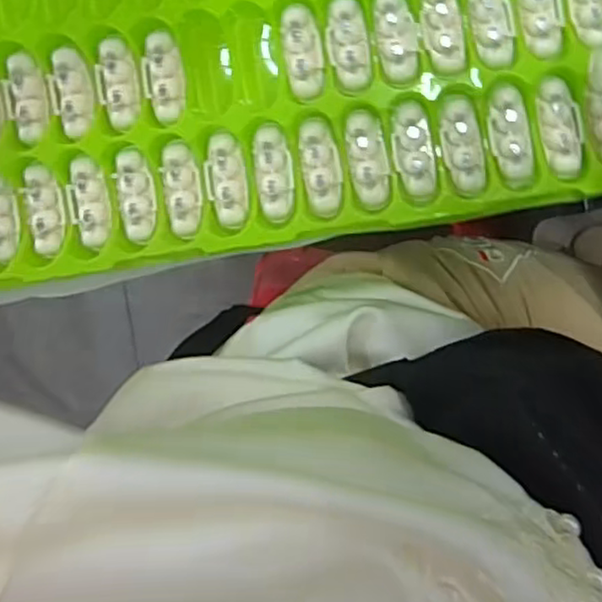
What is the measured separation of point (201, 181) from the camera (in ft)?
1.428

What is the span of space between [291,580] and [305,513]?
0.017 metres

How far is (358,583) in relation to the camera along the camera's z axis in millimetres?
207

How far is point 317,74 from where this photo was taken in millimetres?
412

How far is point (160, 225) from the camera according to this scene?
0.444 metres

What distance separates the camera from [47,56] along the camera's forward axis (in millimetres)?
425

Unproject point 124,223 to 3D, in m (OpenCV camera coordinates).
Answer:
(-0.116, -0.056, 0.445)

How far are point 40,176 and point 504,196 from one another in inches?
12.07

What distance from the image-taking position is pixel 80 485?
0.629 ft

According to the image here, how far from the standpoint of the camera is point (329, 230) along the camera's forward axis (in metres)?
0.415

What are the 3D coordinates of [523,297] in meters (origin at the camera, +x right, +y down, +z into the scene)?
(0.150, -0.005, 0.441)

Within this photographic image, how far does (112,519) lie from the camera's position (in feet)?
0.618

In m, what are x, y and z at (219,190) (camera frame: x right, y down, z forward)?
(-0.053, -0.075, 0.429)

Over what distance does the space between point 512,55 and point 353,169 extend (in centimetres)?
12.6

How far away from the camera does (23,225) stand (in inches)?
17.84

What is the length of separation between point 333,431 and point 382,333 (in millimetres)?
117

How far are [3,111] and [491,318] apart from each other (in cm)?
35.1

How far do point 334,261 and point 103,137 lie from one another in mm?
186
